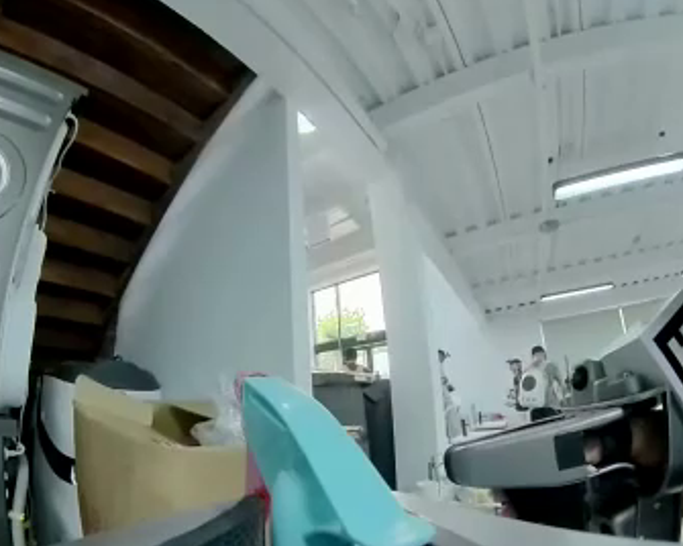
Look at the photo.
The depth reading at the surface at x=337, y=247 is three hundred thirty-three centimetres.
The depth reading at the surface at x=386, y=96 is one hundred eighty-eight centimetres.
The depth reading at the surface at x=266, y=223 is one hundred twenty-nine centimetres.
